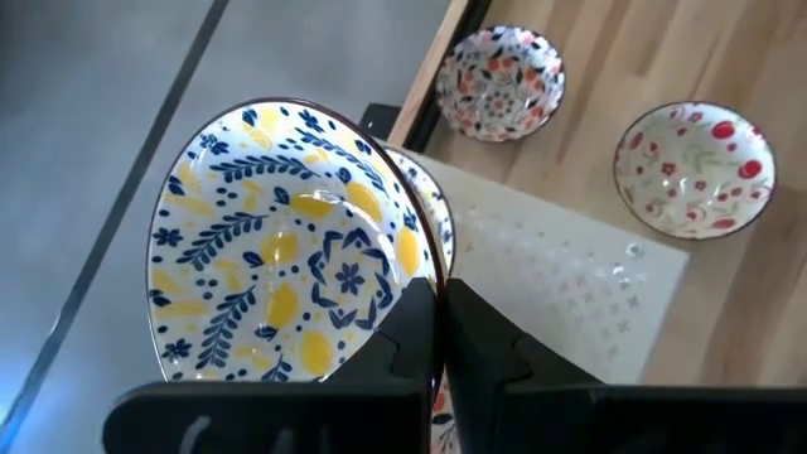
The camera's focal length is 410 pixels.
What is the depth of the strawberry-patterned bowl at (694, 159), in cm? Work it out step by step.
True size ≈ 11.7 cm
Opposite edges: (694, 102), (694, 238)
Size in the image = 238 − 102 = 136 px
Depth = focal length × true size ÷ size in the image = 410 × 11.7 ÷ 136 = 35.3 cm
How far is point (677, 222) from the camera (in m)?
0.367
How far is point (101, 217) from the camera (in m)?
1.640
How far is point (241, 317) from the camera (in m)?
0.157
